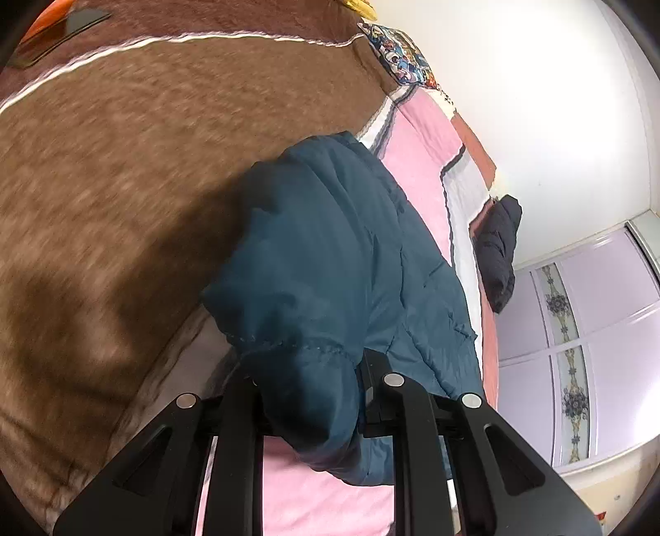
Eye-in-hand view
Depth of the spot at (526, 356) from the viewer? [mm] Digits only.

1280

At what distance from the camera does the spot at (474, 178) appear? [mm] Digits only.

1116

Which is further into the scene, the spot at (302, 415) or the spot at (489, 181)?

spot at (489, 181)

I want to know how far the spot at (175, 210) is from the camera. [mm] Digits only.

160

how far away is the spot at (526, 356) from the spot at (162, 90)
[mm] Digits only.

2069

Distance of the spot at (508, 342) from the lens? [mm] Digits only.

1479

